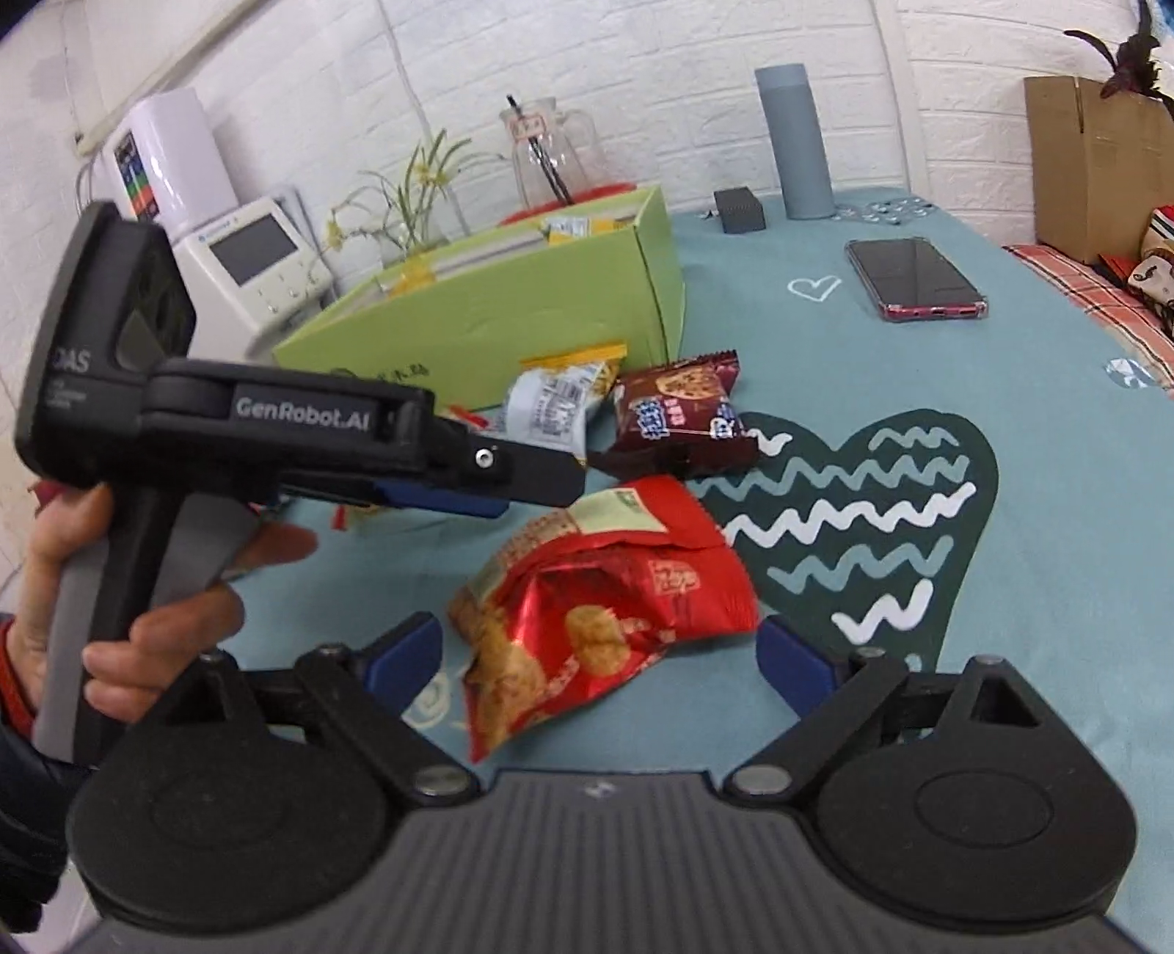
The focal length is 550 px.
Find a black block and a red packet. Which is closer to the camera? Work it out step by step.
Black block: pixel (739, 210), depth ≈ 52.2 cm
Red packet: pixel (609, 587), depth ≈ 16.2 cm
Comparison: 16.2 < 52.2
Closer to the camera: red packet
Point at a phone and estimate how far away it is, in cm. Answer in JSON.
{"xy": [913, 279], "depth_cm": 31.8}
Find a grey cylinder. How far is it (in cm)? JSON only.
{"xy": [795, 140], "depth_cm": 48.1}
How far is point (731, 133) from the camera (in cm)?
61.6
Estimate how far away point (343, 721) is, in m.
0.065
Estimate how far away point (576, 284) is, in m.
0.288
